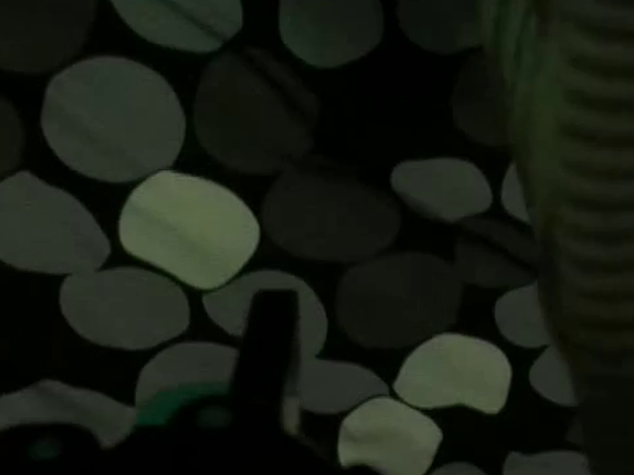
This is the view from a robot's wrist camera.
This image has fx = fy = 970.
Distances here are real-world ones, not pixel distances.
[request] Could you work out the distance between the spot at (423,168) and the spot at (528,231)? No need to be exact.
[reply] 0.06 m
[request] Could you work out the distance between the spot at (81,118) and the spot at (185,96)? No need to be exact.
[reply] 0.04 m
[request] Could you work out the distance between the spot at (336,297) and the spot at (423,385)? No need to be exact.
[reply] 0.06 m
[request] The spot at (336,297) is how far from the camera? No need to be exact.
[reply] 0.42 m
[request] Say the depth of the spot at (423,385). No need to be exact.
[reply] 0.45 m
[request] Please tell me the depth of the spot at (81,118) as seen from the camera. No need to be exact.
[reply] 0.39 m
